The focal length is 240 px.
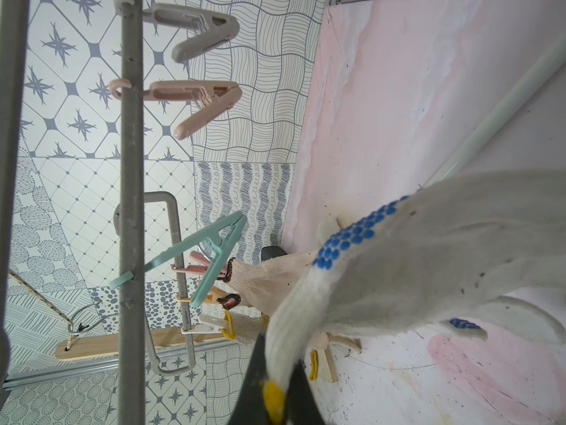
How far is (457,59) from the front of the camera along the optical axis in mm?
232

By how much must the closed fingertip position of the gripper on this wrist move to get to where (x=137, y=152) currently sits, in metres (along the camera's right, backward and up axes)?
(-0.078, -0.034, 0.081)

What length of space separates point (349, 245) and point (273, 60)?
0.543 m

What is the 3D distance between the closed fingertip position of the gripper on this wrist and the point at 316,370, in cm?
53.3

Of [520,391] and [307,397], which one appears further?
[520,391]

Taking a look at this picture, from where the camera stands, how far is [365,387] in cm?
38.5

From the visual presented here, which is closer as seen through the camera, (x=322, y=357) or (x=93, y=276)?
(x=322, y=357)

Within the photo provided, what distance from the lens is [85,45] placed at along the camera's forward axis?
416mm

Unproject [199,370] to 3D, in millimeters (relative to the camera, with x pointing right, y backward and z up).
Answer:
(-346, -969, -604)

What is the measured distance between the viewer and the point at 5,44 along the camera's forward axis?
0.114m

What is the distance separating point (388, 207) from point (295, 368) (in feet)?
0.198

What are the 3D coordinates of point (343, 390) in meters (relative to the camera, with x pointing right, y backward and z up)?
(0.109, -0.444, -0.302)

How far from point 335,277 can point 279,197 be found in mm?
644

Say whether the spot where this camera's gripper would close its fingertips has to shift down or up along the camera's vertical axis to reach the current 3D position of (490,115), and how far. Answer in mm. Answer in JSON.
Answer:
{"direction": "up", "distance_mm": 125}

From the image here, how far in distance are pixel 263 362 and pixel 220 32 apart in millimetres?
189

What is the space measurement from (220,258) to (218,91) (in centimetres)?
10.6

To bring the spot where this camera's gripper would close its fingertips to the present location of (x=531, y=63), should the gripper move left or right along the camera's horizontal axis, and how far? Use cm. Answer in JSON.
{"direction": "right", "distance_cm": 18.8}

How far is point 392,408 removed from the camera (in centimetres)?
33.1

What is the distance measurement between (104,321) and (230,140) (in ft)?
2.490

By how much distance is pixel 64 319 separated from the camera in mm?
729

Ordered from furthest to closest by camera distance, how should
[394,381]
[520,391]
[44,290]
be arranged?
[44,290], [394,381], [520,391]

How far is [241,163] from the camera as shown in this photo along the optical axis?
628 mm

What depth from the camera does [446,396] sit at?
0.257 metres

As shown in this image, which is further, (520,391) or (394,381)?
(394,381)

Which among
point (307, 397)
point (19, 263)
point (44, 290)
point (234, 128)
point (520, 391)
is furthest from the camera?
point (44, 290)

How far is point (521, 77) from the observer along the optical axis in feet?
0.620

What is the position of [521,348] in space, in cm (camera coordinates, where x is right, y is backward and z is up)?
(18.5, -19.7, -9.8)
